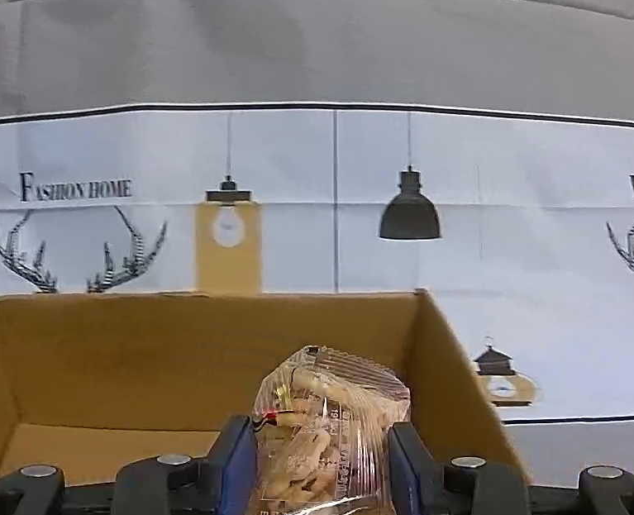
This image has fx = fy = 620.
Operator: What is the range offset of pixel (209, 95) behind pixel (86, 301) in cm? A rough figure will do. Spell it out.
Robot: twenty-one centimetres
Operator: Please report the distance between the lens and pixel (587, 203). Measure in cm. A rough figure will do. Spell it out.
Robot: fifty-eight centimetres
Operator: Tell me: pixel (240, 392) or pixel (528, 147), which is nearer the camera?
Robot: pixel (240, 392)
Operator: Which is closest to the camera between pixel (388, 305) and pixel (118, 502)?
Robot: pixel (118, 502)
